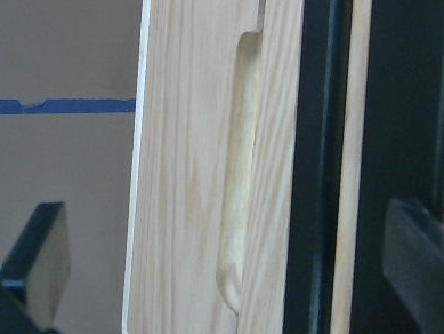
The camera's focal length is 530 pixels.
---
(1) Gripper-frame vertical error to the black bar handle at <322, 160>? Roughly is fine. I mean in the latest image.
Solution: 1 inch up.
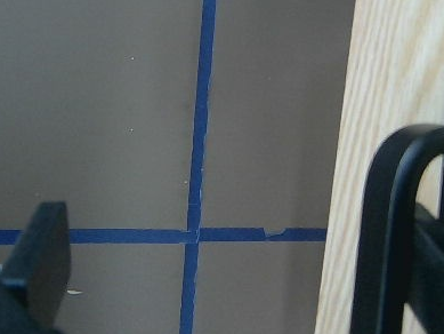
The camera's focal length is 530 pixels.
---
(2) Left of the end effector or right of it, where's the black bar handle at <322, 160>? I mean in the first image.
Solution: Right.
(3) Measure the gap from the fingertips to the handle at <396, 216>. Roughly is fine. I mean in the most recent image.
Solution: 2 inches.
